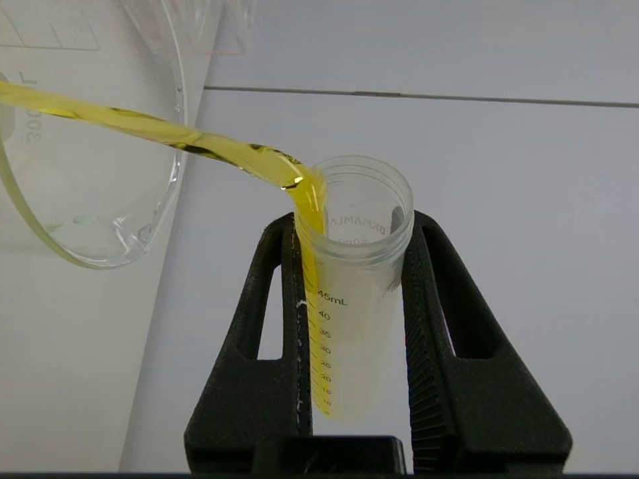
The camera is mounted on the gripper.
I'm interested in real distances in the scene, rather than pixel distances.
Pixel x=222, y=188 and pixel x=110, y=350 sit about 17.3cm from each other.
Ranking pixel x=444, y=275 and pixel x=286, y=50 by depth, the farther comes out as pixel x=286, y=50.
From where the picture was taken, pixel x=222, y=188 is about 40.5cm away.
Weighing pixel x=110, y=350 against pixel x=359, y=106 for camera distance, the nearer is pixel x=110, y=350.
